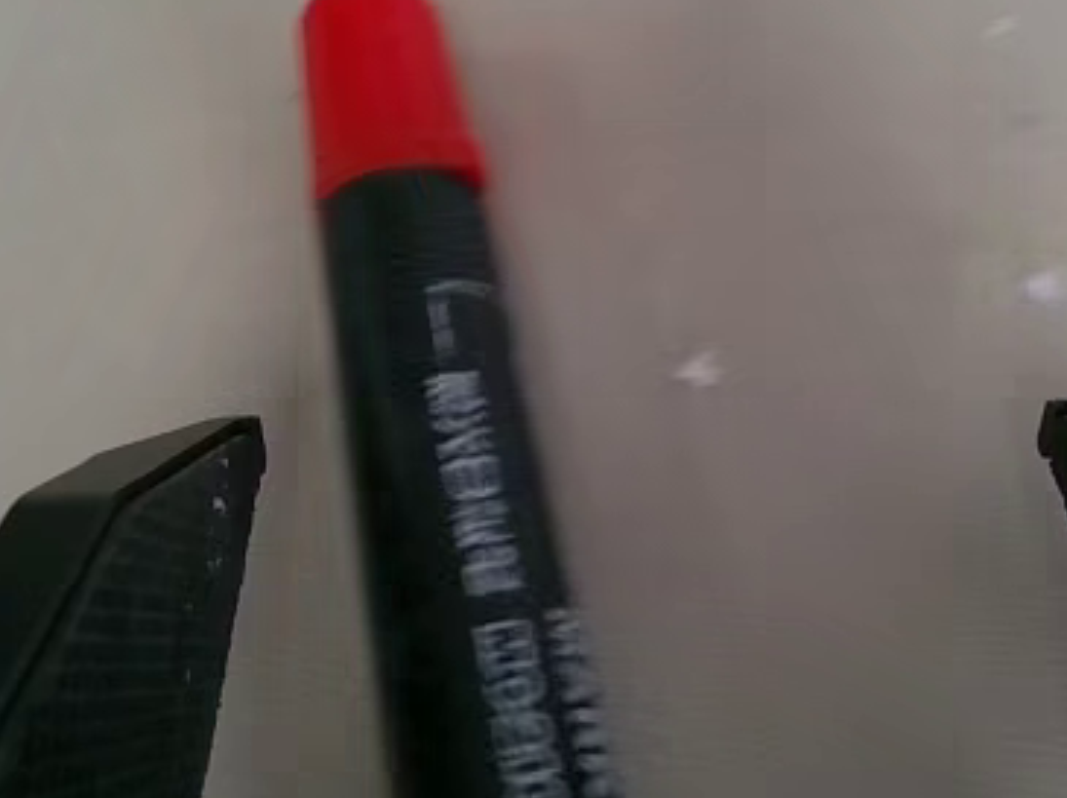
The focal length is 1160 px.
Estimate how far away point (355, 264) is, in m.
0.12
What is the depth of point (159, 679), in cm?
7.6
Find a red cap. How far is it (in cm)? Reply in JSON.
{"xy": [381, 86], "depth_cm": 12.8}
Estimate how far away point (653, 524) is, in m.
0.12
